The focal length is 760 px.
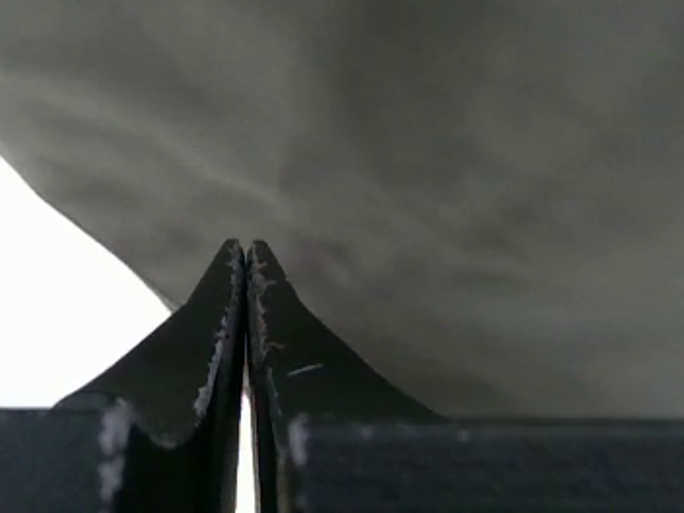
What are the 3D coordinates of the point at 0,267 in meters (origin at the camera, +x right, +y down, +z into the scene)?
(-0.117, 0.004, 0.245)

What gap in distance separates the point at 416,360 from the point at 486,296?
28 millimetres

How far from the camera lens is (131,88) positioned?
20.7 centimetres

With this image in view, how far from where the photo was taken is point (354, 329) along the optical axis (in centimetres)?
23.0

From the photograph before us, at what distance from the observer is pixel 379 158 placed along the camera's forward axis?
21.5cm

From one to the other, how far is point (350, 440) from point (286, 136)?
18.1 cm

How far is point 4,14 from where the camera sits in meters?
0.200

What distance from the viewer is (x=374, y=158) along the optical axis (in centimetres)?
21.5

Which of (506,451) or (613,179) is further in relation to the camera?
(613,179)

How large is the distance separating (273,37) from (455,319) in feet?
0.322

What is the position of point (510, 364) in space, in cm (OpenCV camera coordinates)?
(4.8, 3.1, 23.0)

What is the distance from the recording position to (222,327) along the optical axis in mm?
105

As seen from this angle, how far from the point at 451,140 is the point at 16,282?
0.151 meters

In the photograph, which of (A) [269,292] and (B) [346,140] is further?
(B) [346,140]

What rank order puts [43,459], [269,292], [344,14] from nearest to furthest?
[43,459]
[269,292]
[344,14]

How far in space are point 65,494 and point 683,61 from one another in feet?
0.644

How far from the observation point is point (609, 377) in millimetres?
225

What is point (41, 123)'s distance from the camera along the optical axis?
0.214m

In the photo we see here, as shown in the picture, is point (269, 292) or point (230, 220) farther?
point (230, 220)

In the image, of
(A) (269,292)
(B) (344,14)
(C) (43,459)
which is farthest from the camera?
(B) (344,14)

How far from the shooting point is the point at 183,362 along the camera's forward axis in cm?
9.1

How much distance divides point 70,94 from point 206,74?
4.1cm

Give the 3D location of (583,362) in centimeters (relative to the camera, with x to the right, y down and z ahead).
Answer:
(6.8, 3.0, 22.6)
